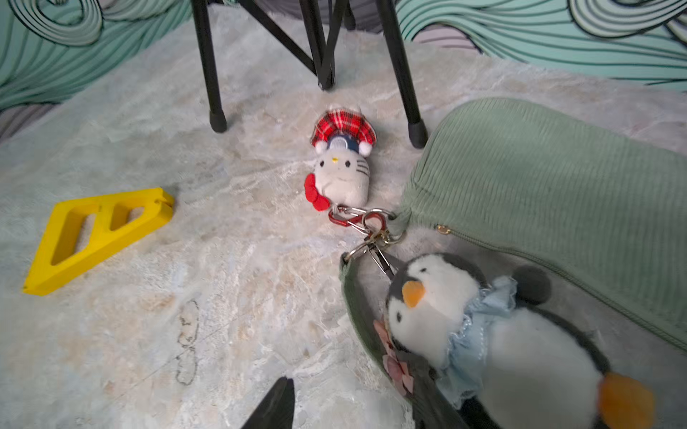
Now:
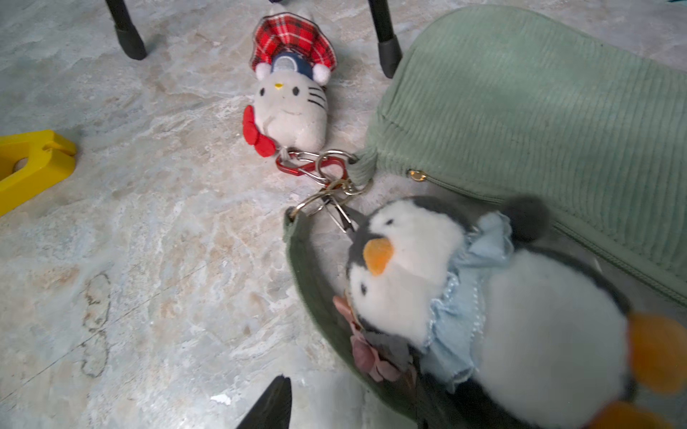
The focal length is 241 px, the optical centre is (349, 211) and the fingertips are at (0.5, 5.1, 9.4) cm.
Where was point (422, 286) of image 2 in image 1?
[443, 322]
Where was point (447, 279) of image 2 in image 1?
[463, 320]
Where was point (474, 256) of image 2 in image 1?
[486, 306]
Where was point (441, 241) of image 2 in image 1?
[461, 290]
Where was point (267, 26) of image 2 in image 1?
[327, 117]
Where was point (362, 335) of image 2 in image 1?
[394, 352]
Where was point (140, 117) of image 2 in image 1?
[221, 177]
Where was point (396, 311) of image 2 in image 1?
[423, 338]
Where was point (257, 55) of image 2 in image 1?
[316, 135]
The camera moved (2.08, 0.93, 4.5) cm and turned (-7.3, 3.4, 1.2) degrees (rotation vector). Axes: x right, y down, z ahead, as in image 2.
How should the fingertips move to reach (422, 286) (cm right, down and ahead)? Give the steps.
Match in image 1: (443, 322)
Lens distortion: small
Corrected for the turn = (443, 322) rotated by (7.3, -3.4, -1.2) degrees = (425, 283)
Parallax in x = 425 - 422 = 3 px, too small to triangulate
Estimated depth ≈ 9.3 cm
Right of the camera ≈ 2.8 cm
Down from the camera ≈ 2.7 cm
Offset = (right, down, depth) - fingertips = (2.8, 2.7, 9.3) - (0.5, 5.1, 9.4) = (2.3, -2.4, -0.1) cm
Between the fingers? no
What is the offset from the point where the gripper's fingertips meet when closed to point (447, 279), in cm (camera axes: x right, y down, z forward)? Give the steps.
Match in image 1: (463, 320)
Lens distortion: small
Corrected for the turn = (463, 320) rotated by (7.3, -3.4, -1.2) degrees = (443, 281)
Parallax in x = 443 - 447 = -4 px, too small to triangulate
Estimated depth ≈ 9.0 cm
Right of the camera = (x - centre x) × depth / focal length = (447 - 349) × 9.0 / 241 = 3.7 cm
Down from the camera = (y - centre y) × depth / focal length = (279 - 211) × 9.0 / 241 = 2.5 cm
Offset = (right, down, depth) - fingertips = (3.7, 2.5, 9.0) - (0.5, 5.1, 9.4) = (3.2, -2.6, -0.4) cm
Between the fingers? no
